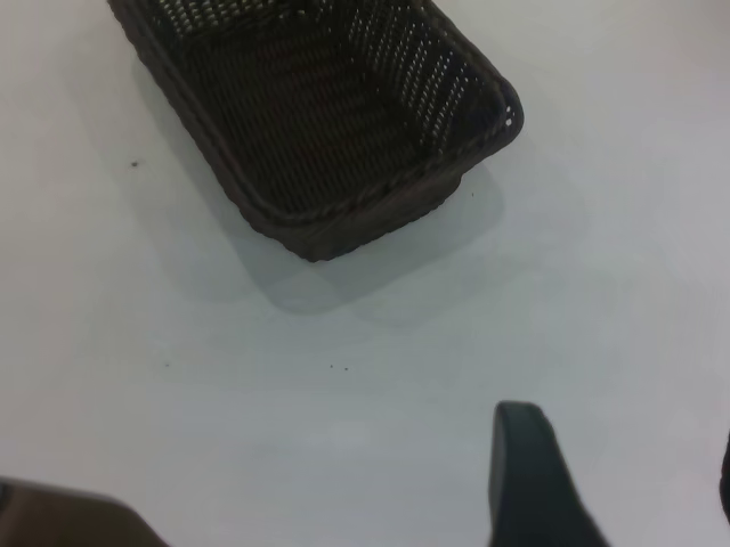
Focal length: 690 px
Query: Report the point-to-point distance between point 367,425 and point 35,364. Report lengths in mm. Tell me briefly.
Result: I'd say 220 millimetres.
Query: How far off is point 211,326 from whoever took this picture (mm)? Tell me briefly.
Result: Approximately 475 millimetres.
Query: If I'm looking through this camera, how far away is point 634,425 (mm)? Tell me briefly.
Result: 450 millimetres.
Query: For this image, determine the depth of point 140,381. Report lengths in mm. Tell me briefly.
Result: It's roughly 454 millimetres from the lens.
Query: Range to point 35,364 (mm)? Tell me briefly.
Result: Roughly 457 millimetres from the viewpoint.
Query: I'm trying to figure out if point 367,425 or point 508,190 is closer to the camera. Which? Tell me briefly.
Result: Pretty sure it's point 367,425.
